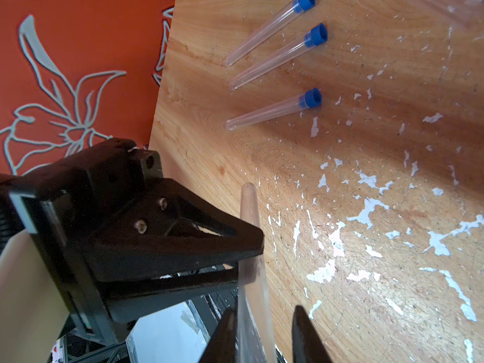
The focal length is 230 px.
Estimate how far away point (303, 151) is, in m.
0.25
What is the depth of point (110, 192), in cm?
12.2
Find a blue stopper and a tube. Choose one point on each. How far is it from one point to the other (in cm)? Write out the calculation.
Blue stopper: at (316, 36), depth ≈ 22.8 cm
Tube: at (309, 99), depth ≈ 23.1 cm
Difference across the image ≈ 5.7 cm
Depth difference = 23.1 − 22.8 = 0.3 cm
Total distance = √(difference across the image² + depth difference²) = √(5.7² + 0.3²) = 5.7 cm
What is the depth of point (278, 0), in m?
0.28
